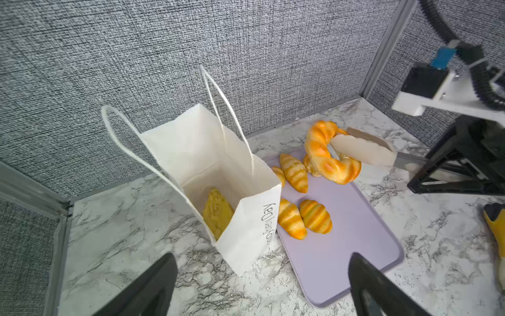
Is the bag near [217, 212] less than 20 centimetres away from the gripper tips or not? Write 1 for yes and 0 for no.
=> 0
